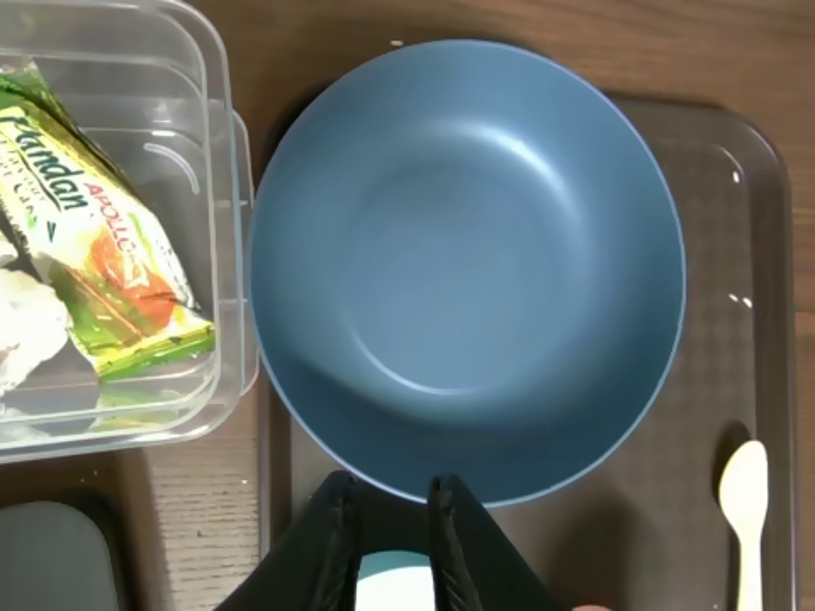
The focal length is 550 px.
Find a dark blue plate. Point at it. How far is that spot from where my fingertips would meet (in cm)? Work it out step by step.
Where the fingertips would meet: at (385, 502), depth ~ 9.5 cm
Dark blue plate: at (467, 252), depth ~ 28.6 cm
Forward = object depth - fingertip depth = 28.6 - 9.5 = 19.1 cm
Right of the fingertips ~ 4.1 cm
Down from the fingertips ~ -6.2 cm
Straight-line distance = sqrt(forward**2 + right**2 + down**2) = sqrt(19.1**2 + 4.1**2 + (-6.2)**2) = 20.5 cm
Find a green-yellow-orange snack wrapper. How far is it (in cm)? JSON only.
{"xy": [90, 235], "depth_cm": 23.0}
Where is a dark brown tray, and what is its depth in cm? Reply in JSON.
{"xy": [622, 540], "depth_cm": 30.5}
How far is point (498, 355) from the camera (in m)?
0.29
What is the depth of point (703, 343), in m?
0.32
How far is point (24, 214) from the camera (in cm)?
22.1
